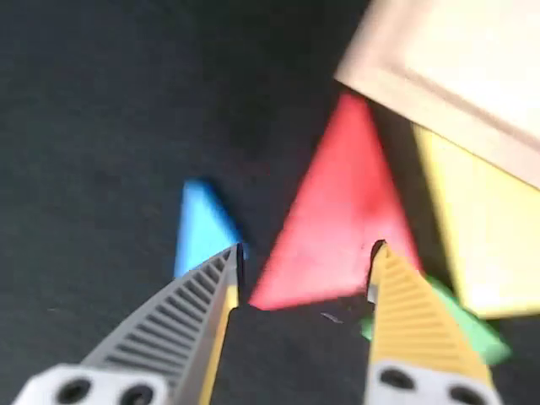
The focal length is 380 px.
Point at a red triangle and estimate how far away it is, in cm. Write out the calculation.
Position in the image: (337, 220)
Opposite edges: (296, 197), (416, 249)
Span in pixels = sqrt((416 - 296)**2 + (249 - 197)**2) = 131 px
Actual span ~ 4.9 cm
Distance from the camera = focal length * actual span / span in pixels = 380 * 4.9 / 131 = 14.2 cm
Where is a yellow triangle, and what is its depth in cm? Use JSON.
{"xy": [472, 229], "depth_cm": 13.4}
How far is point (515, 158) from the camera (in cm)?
12.2
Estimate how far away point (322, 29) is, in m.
0.13
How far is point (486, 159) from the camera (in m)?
0.12
